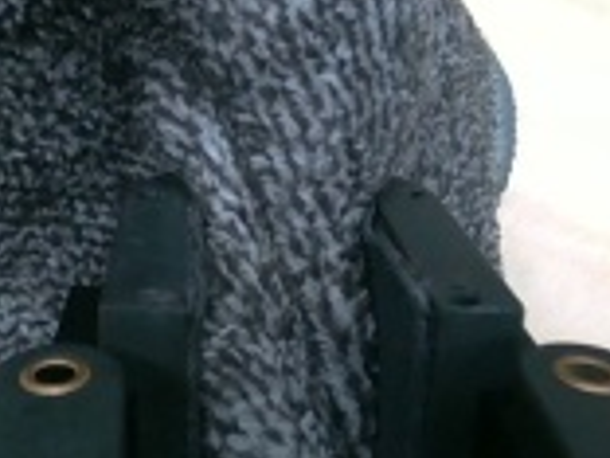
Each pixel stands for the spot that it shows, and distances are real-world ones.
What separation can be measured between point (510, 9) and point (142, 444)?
166mm

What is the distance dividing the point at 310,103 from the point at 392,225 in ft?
0.050

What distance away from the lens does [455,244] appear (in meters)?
0.087

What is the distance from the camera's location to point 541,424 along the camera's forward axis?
0.222 feet

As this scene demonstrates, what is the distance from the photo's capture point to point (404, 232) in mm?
88

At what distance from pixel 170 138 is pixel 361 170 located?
21mm

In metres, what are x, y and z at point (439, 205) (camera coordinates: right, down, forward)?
(0.014, -0.003, 0.095)

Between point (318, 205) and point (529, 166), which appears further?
point (529, 166)

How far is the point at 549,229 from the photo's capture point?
7.67 inches

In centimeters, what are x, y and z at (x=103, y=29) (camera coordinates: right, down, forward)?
(-2.1, -2.1, 8.7)

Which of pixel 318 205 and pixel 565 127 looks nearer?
pixel 318 205

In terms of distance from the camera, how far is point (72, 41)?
86 mm

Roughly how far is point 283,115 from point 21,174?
0.096 feet

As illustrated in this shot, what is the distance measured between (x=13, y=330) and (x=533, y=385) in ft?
0.181

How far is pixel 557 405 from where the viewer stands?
6.9 cm

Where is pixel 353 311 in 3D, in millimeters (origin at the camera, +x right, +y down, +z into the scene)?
(5, 8, 90)

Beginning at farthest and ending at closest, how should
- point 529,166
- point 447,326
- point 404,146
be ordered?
point 529,166, point 404,146, point 447,326

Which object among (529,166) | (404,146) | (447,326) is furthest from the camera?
(529,166)

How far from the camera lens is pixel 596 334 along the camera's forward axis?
0.624 ft

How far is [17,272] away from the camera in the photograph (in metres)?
0.093

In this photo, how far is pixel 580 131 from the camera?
204 millimetres

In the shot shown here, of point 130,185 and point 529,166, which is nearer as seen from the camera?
point 130,185
